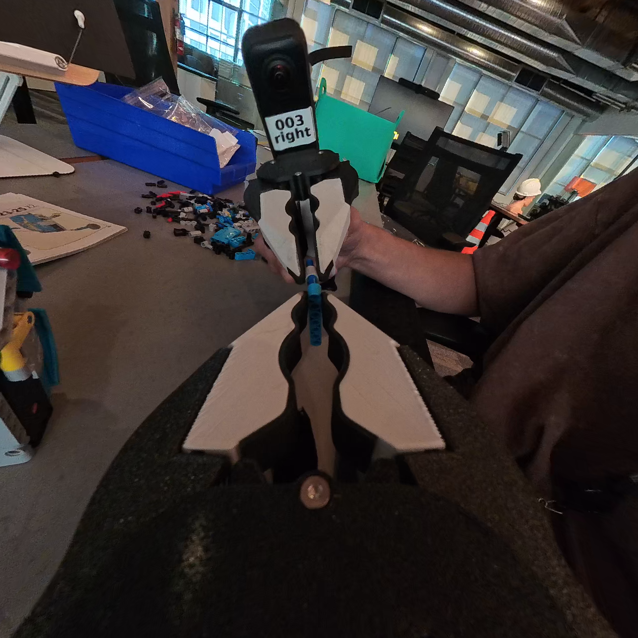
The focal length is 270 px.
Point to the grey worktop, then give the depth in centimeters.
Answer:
(137, 311), 24.6 centimeters

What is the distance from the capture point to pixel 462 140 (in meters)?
1.266

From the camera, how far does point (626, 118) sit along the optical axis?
4.676 m

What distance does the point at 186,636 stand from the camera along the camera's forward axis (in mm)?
36

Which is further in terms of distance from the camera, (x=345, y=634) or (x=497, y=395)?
(x=497, y=395)

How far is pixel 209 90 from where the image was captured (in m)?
4.308

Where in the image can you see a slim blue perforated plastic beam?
(315, 322)

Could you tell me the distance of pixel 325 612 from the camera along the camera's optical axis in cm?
3.8

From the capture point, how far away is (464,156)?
1266 mm

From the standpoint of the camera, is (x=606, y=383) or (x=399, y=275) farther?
(x=399, y=275)

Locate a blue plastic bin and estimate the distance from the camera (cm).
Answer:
(145, 137), 47.2 cm

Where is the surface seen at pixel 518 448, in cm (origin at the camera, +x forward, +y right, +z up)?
(25.7, 19.2, -12.5)

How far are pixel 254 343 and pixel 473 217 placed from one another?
1463 mm

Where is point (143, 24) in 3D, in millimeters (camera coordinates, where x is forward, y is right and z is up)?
(1262, -827, 1389)

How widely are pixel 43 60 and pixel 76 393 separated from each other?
1.349 ft

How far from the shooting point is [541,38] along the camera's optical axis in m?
3.769

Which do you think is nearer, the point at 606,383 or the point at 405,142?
the point at 606,383

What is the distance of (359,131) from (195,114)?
94.2 cm

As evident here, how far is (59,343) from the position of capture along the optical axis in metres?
0.199

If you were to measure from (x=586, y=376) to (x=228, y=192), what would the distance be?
2.078 ft
